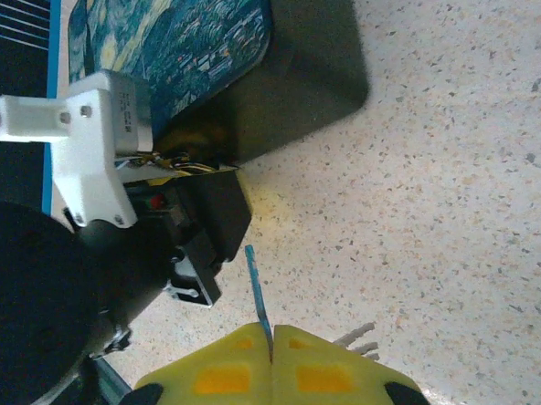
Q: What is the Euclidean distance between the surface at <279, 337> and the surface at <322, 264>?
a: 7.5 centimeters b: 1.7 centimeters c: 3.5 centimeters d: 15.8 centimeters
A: d
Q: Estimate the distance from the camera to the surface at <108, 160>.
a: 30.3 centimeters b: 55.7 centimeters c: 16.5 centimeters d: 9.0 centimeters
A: c
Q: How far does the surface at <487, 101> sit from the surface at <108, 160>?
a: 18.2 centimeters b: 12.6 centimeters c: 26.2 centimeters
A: a
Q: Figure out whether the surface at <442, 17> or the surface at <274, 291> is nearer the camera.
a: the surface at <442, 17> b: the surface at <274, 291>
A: a
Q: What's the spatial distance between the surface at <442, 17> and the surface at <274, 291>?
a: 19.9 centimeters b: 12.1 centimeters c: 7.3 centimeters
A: a
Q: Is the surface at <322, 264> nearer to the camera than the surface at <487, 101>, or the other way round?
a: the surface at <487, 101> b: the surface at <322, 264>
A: a
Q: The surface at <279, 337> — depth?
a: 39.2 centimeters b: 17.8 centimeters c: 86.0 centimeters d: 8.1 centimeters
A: d
